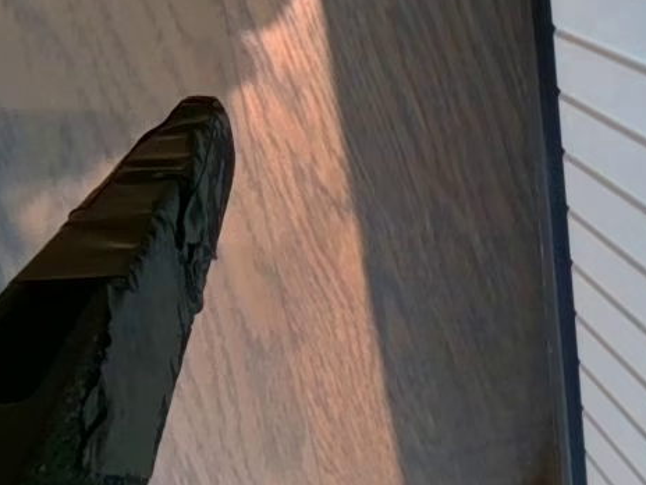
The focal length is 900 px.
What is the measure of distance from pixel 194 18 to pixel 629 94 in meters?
0.198

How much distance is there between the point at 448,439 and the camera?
0.478m

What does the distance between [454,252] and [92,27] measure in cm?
19.1

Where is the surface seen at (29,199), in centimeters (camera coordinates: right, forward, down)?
(-11.3, 38.1, -1.8)

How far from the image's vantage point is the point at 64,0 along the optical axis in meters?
0.354

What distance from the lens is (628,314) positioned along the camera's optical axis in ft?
0.852

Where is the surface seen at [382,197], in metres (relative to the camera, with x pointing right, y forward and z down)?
(0.029, 0.415, -0.021)

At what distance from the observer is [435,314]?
0.446 metres

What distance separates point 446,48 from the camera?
0.394 m

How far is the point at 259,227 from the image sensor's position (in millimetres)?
408

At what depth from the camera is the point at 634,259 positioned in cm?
24.4

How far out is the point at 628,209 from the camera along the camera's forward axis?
23.9cm

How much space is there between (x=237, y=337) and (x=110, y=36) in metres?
0.145

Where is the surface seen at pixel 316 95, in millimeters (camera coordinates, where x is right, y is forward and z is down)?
(-1, 390, -64)

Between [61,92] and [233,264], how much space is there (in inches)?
3.99

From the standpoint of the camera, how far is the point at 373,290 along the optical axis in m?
0.433
